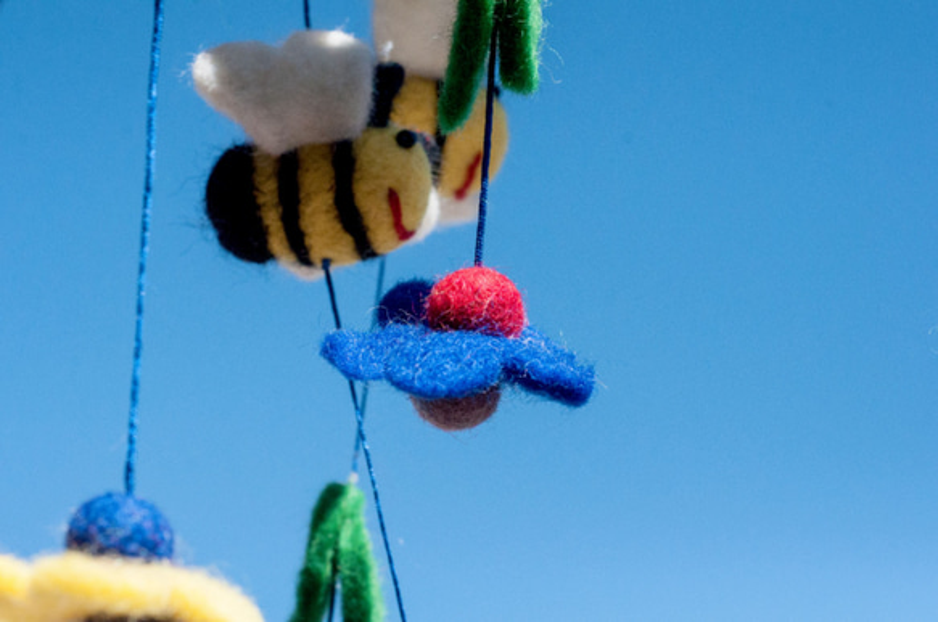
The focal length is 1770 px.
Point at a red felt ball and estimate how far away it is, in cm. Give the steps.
Pixel: (477, 304)
Edges: (427, 298), (523, 309)
Span in pixels = sqrt((523 - 427)**2 + (309 - 298)**2) = 97 px
Physical span ~ 2.2 cm
Depth = focal length * physical span / span in pixels = 1770 * 2.2 / 97 = 40.1 cm
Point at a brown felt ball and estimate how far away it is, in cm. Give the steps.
Pixel: (459, 410)
Edges: (417, 413), (497, 405)
Span in pixels = sqrt((497 - 417)**2 + (413 - 405)**2) = 80 px
Physical span ~ 1.8 cm
Depth = focal length * physical span / span in pixels = 1770 * 1.8 / 80 = 39.8 cm
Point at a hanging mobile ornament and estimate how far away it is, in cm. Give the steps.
Pixel: (314, 153)
Edges: (250, 44), (372, 256)
Span in pixels = sqrt((372 - 250)**2 + (256 - 44)**2) = 245 px
Physical span ~ 6.0 cm
Depth = focal length * physical span / span in pixels = 1770 * 6.0 / 245 = 43.3 cm
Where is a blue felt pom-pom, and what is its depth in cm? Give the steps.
Pixel: (121, 527)
Edges: (69, 521), (171, 534)
Span in pixels = sqrt((171 - 69)**2 + (534 - 521)**2) = 103 px
Physical span ~ 1.9 cm
Depth = focal length * physical span / span in pixels = 1770 * 1.9 / 103 = 32.7 cm
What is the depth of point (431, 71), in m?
0.470
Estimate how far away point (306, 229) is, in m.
0.429
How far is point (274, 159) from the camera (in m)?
0.433
